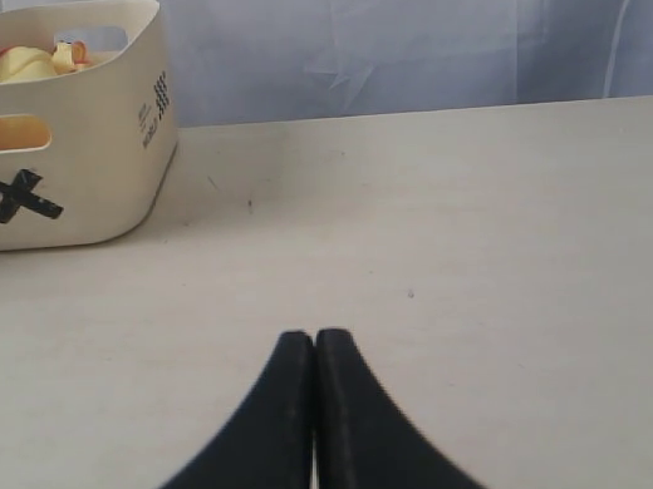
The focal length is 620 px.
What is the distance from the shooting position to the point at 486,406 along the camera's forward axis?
14.39 inches

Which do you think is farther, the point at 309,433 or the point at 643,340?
the point at 643,340

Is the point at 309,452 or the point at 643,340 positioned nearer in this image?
the point at 309,452

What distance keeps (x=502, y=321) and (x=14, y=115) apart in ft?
1.21

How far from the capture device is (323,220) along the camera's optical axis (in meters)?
0.54

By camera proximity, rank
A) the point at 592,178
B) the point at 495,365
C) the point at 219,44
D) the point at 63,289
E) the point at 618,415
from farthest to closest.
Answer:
the point at 219,44 > the point at 592,178 > the point at 63,289 > the point at 495,365 > the point at 618,415

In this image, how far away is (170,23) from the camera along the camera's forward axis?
0.78 metres

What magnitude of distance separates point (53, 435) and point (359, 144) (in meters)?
0.41

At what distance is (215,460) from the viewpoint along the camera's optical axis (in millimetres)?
75

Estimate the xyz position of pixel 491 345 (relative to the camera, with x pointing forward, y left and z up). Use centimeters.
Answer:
(40.4, -10.5, -6.4)

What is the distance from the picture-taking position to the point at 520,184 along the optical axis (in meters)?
0.56

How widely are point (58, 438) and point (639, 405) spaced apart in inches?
13.05

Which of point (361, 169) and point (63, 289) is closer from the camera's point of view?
point (63, 289)

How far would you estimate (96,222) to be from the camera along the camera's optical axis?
503 mm

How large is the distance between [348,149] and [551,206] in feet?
0.70

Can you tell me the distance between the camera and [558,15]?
2.468 feet

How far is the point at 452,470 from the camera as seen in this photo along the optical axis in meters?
0.07

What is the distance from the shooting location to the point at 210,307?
1.481ft

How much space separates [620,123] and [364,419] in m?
0.66

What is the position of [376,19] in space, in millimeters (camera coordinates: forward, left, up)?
(763, -62, 282)

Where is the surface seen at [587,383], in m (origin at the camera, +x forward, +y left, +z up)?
(0.376, -0.153, -0.081)

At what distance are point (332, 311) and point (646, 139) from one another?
1.271 ft

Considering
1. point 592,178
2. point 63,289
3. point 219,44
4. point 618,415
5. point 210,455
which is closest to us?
point 210,455
